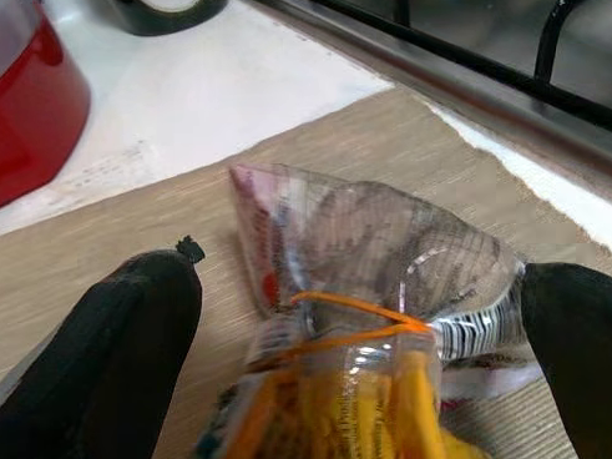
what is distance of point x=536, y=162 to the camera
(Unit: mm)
Approximately 193 millimeters.
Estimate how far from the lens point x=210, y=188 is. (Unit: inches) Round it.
Roughly 9 inches from the viewpoint.
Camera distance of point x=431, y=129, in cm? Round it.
Somewhere near 22 centimeters.
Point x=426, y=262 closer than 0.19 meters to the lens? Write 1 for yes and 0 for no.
1
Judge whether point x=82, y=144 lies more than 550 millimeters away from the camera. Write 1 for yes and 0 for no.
0
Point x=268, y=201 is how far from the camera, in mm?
Somewhere near 129 millimeters.
